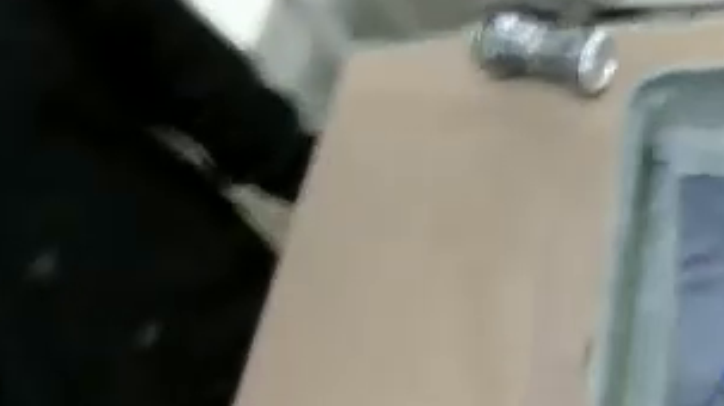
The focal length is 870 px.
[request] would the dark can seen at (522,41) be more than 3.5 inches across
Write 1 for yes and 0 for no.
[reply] 0
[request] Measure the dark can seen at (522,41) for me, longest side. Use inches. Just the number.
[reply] 4.6
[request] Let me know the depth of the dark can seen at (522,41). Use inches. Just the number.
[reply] 26.8
